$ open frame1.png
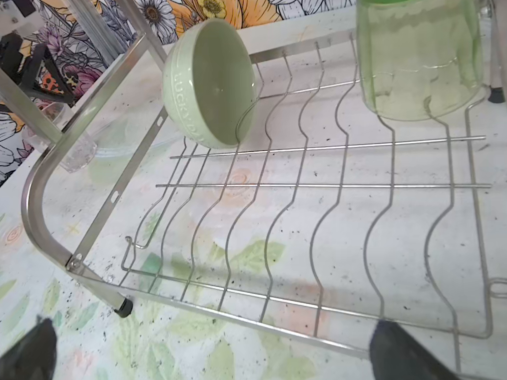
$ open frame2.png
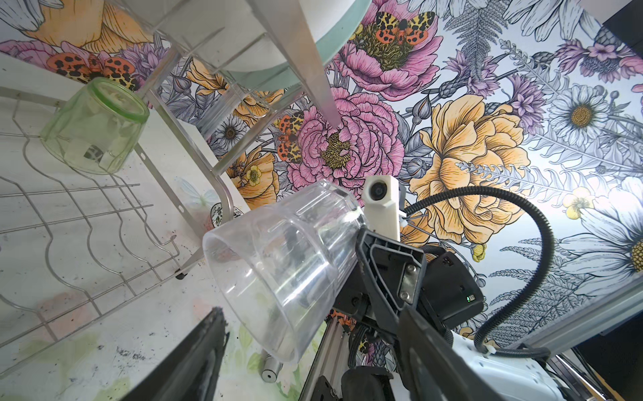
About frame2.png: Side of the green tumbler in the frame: left.
